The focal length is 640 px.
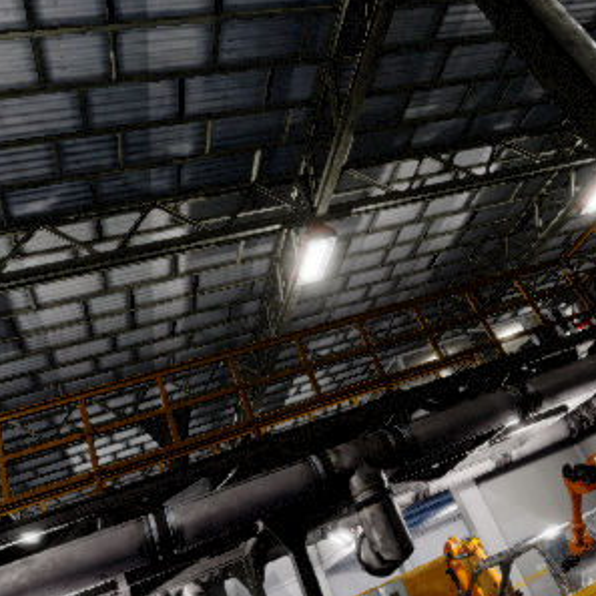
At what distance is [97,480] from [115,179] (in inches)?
196

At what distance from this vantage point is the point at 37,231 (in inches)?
439

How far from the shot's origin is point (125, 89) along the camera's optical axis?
358 inches

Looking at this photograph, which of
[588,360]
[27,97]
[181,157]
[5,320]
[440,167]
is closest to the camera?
[27,97]

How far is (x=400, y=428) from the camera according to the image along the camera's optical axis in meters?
8.44

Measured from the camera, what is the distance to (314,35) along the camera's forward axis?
9451 millimetres

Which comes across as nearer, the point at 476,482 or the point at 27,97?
the point at 27,97

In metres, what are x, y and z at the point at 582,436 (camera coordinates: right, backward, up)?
(7.51, -17.12, -3.56)

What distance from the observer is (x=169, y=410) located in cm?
862

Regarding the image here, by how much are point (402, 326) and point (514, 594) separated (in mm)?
11907

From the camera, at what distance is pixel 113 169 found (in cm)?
1042

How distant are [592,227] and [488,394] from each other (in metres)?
3.52

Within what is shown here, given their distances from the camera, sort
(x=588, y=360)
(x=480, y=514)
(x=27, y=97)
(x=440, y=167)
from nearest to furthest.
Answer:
(x=27, y=97) < (x=588, y=360) < (x=440, y=167) < (x=480, y=514)

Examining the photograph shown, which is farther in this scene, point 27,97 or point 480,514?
point 480,514

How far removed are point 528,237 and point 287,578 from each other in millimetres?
19409

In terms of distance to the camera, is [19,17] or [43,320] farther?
[43,320]

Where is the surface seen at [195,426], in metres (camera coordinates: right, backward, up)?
(-3.55, -23.24, -4.37)

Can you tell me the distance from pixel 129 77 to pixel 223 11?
1639 millimetres

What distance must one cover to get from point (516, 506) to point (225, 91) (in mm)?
12517

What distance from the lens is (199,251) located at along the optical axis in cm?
1359

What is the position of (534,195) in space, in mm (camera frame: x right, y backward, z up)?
(6480, -17135, 2846)

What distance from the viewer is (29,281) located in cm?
1033

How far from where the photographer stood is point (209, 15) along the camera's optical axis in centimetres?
844
